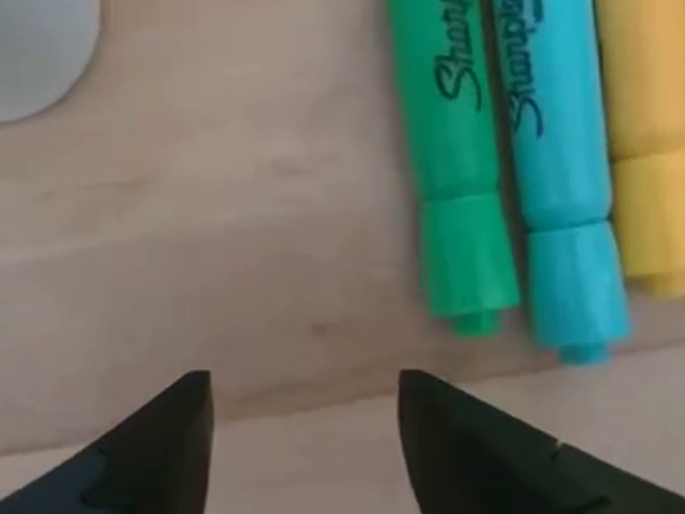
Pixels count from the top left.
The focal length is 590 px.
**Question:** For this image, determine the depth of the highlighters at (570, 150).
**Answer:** The highlighters at (570, 150) sits about 4.7 inches away.

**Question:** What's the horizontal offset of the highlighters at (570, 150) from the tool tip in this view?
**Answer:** 2.1 inches right, roughly.

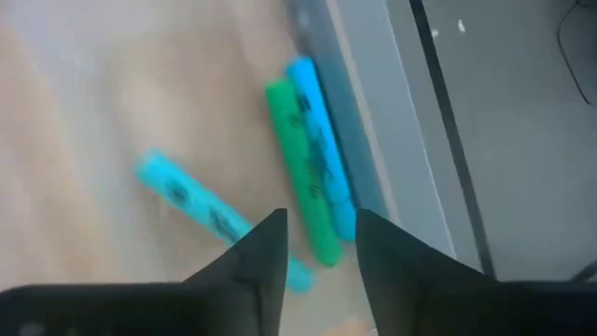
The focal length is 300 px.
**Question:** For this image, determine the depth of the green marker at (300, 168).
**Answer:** The green marker at (300, 168) sits about 7.2 inches away.

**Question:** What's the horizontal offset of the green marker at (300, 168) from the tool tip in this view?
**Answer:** 0.3 inches left, roughly.

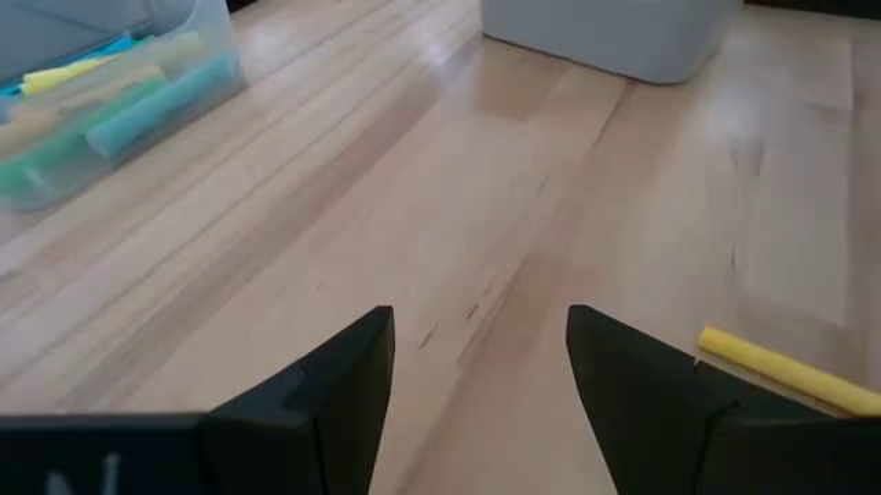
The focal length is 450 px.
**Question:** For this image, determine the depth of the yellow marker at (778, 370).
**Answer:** The yellow marker at (778, 370) sits about 6.7 inches away.

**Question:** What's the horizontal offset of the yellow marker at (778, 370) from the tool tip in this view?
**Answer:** 4.7 inches right, roughly.

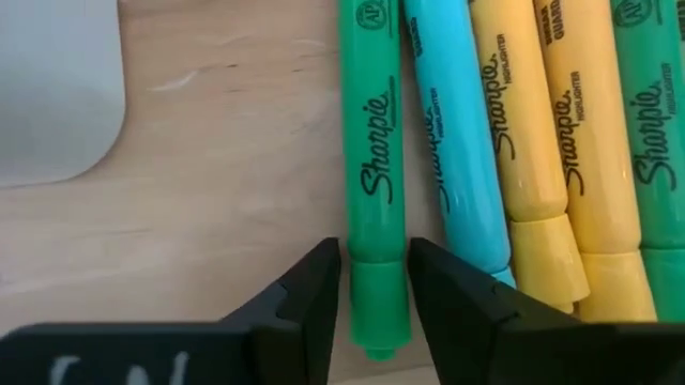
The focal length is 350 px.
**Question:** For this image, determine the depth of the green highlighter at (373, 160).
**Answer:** The green highlighter at (373, 160) sits about 3.7 inches away.

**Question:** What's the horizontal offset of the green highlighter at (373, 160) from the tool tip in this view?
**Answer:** 0.1 inches left, roughly.

